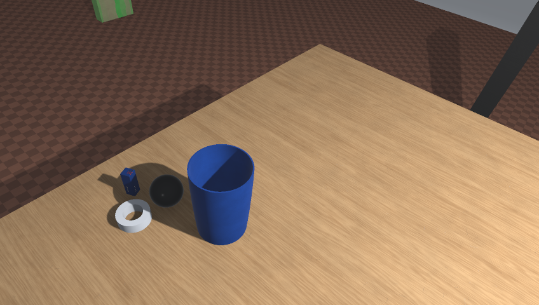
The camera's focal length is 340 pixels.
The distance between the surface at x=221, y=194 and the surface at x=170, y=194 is 14.7 centimeters.
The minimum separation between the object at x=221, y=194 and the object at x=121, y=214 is 7.5 centimeters.
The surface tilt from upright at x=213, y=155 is 1 deg.
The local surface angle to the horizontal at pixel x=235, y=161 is 89 deg.
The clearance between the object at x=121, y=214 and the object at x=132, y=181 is 2.1 centimeters.
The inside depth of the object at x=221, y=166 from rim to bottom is 13.8 centimeters.
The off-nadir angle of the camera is 46 deg.
